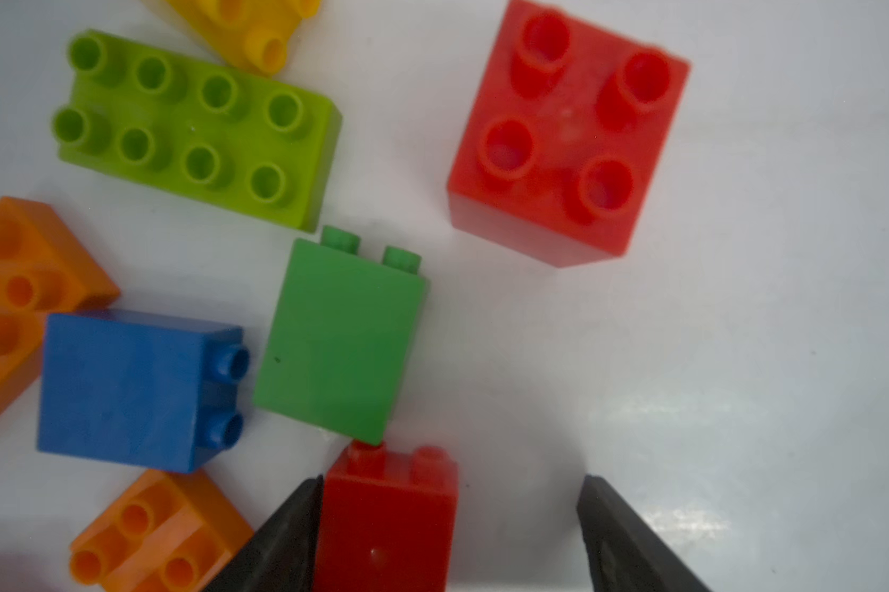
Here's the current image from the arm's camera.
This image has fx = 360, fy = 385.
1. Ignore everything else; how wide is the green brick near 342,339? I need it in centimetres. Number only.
3.1
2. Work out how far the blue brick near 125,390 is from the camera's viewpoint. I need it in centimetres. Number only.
8.2
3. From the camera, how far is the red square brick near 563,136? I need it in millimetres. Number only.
58
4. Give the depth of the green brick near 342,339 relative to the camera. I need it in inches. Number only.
3.2
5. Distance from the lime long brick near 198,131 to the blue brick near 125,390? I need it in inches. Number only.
2.3
